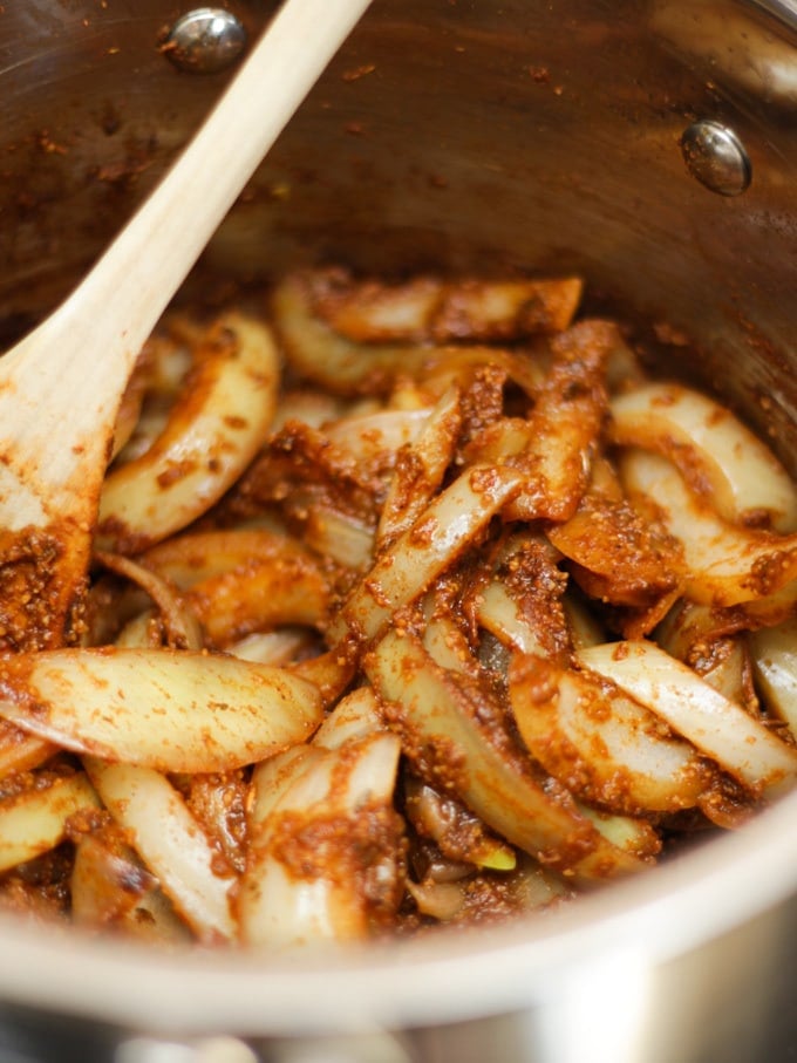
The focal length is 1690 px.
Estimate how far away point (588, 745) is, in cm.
27.8
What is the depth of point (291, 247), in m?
0.35
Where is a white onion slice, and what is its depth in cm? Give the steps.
Location: (484, 762)
Edge pixels: (372, 652), (608, 877)
Span in pixels = sqrt((608 - 372)^2 + (877 - 652)^2) = 326 px
True span: about 5.3 cm
Distance = focal length * true span / span in pixels = 1690 * 5.3 / 326 = 27.5 cm
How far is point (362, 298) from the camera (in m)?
0.35
